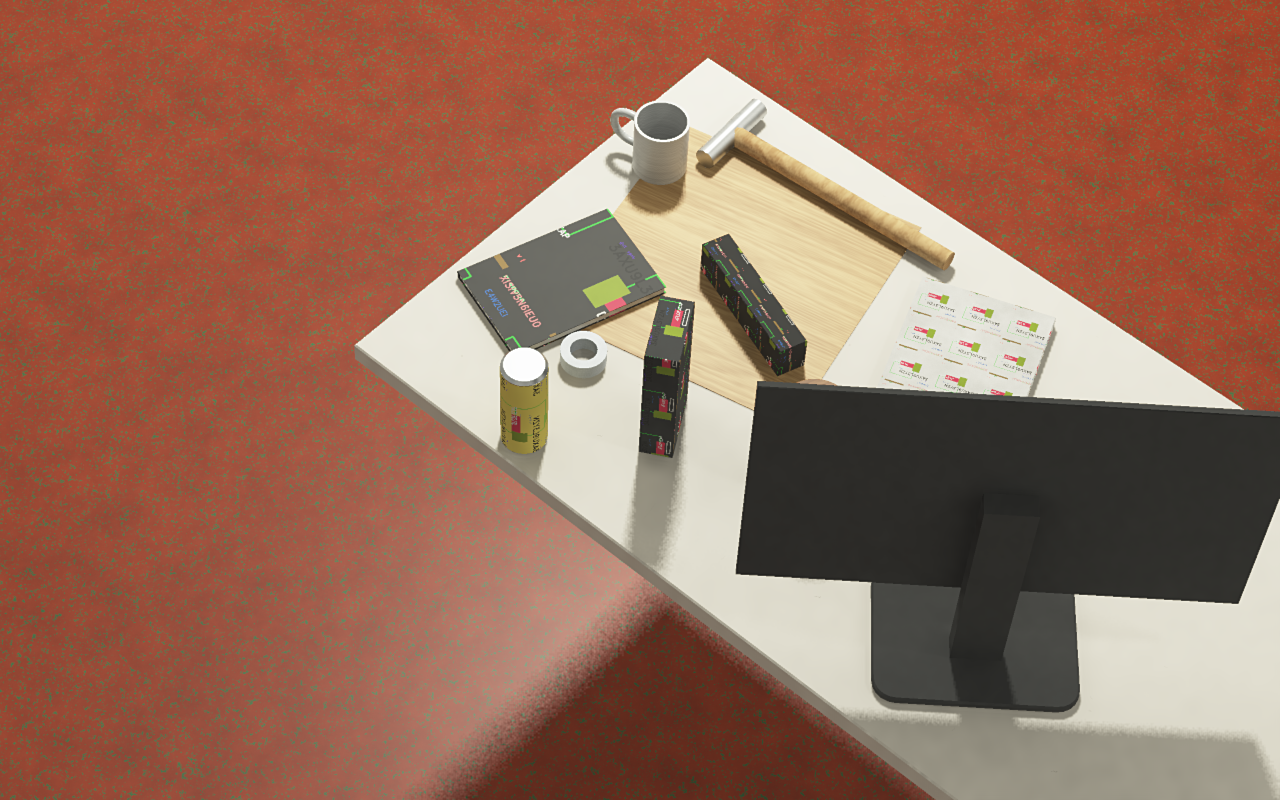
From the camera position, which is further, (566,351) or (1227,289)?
(1227,289)

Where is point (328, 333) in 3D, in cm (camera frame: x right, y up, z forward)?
(-46.1, 9.8, 402.0)

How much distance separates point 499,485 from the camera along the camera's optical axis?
12.686 feet

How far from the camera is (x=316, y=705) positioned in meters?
3.641

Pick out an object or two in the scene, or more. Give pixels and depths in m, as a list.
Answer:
- box (666,376): 2.919 m
- mug (657,140): 3.216 m

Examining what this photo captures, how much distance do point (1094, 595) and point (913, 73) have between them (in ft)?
5.648

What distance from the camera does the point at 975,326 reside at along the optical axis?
10.315 feet

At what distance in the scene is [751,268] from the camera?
10.313 feet

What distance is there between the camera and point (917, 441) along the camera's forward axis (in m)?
2.619

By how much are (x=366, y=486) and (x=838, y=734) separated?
0.762 m

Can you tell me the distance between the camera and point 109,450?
387.9cm

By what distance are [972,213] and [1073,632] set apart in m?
1.407

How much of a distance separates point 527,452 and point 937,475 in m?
0.552

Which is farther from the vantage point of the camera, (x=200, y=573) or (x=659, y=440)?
(x=200, y=573)

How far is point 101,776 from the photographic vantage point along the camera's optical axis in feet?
11.700

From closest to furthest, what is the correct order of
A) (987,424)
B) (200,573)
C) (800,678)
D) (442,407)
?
(987,424) → (800,678) → (442,407) → (200,573)

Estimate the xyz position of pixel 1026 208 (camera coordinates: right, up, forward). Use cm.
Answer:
(59.9, 29.7, 421.4)

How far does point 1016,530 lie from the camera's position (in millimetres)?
2685
